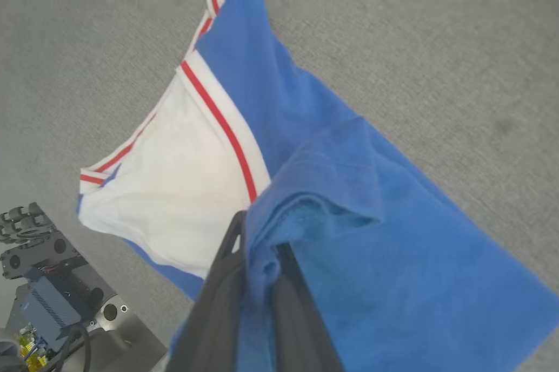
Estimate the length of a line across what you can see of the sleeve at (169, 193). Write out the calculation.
Physical size ≈ 11.7 cm
Opposite edges: (127, 240), (240, 114)
Apparent size = √((240 − 127)² + (240 − 114)²) = 169 px
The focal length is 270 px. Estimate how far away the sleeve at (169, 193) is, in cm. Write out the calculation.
Distance = focal length × physical size / apparent size = 270 × 11.7 / 169 = 18.7 cm
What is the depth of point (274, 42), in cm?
16.2
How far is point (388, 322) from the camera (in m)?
0.155
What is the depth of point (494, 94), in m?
0.147
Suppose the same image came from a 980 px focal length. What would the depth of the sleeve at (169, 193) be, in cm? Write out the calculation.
Distance = focal length × physical size / apparent size = 980 × 11.7 / 169 = 67.8 cm
